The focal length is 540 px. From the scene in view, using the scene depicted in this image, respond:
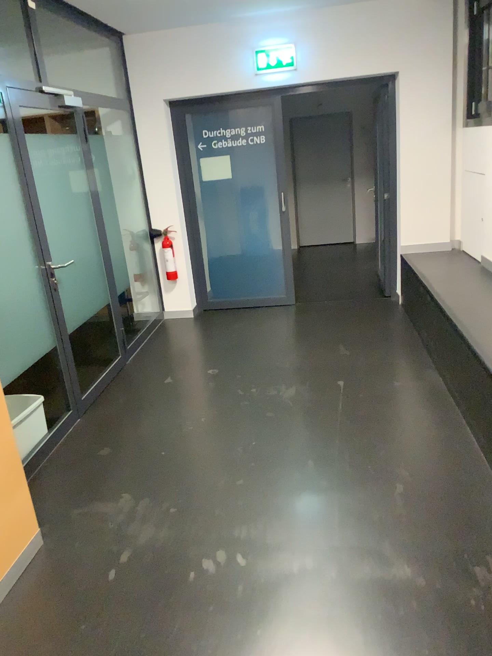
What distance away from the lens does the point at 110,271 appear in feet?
14.0

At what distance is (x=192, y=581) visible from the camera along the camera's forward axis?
2084 millimetres

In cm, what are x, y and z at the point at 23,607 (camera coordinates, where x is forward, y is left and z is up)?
(203, 83, -107)

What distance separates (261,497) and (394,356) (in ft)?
6.07

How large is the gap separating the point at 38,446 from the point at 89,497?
0.54m

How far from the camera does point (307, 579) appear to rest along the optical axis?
2047 millimetres

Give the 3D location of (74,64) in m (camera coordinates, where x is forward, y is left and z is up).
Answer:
(3.86, 1.21, 1.82)

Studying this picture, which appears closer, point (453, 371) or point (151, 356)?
point (453, 371)

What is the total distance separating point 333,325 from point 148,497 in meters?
2.62

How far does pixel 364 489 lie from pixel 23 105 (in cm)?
275

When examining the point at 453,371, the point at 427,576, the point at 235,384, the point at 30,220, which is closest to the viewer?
the point at 427,576

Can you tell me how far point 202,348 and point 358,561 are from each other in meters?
2.69

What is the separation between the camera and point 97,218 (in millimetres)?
4109

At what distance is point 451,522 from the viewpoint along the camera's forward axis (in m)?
2.27

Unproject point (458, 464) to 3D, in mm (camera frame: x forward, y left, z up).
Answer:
(2643, -1040, -696)

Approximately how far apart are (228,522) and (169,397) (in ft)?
4.77

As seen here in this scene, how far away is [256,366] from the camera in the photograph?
13.4 ft

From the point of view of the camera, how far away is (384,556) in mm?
2125

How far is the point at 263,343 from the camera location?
4.55m

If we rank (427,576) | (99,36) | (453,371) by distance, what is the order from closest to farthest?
(427,576), (453,371), (99,36)

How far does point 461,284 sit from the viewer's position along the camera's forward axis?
3.90 m

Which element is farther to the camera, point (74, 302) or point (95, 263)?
point (95, 263)

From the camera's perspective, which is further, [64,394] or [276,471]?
[64,394]
